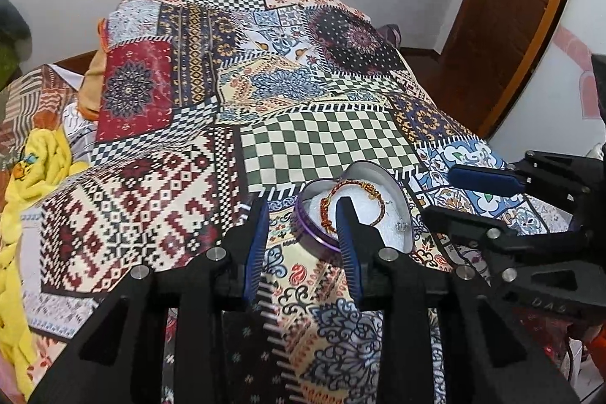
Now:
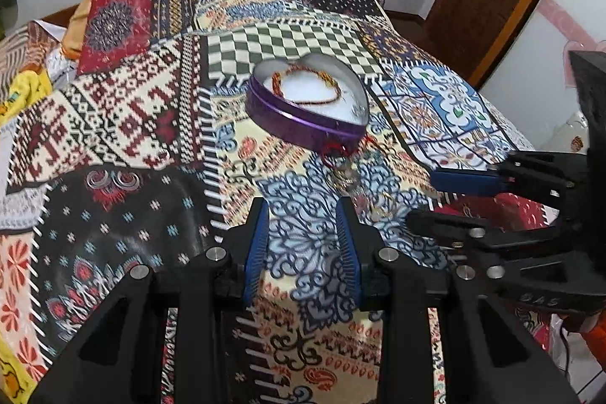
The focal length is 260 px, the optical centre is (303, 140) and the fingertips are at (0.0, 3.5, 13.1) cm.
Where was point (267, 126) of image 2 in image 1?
[315, 252]
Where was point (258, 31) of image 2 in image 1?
[293, 126]
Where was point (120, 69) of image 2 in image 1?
[150, 175]
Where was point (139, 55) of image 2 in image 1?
[168, 154]
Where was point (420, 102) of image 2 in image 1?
[454, 190]
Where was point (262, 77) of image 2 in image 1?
[310, 205]
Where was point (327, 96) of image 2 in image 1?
[373, 215]
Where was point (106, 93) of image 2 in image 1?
[139, 204]
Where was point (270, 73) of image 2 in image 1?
[317, 199]
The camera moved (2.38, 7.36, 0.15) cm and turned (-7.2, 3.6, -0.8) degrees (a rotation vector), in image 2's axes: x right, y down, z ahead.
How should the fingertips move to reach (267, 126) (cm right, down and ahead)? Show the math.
Same point in image 1: (315, 252)
Lens distortion: too large to triangulate
Estimated depth ≈ 19.5 cm
Right of the camera = (x − centre x) × depth ÷ focal length = (267 − 303) × 19.5 ÷ 260 = -2.7 cm
Down from the camera = (y − centre y) × depth ÷ focal length = (126 − 140) × 19.5 ÷ 260 = -1.1 cm
From the fingertips = (right, down, depth) − fingertips = (-2.7, -1.1, 19.5) − (0.0, 3.5, 13.1) = (-2.7, -4.6, 6.4) cm
Between the fingers? no
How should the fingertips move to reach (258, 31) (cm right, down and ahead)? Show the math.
Same point in image 1: (293, 126)
Lens distortion: too large to triangulate
Estimated depth ≈ 27.6 cm
Right of the camera ≈ -5.2 cm
Down from the camera ≈ -12.4 cm
From the fingertips = (right, down, depth) − fingertips = (-5.2, -12.4, 27.6) − (0.0, 3.5, 13.1) = (-5.2, -15.9, 14.5) cm
Between the fingers? no
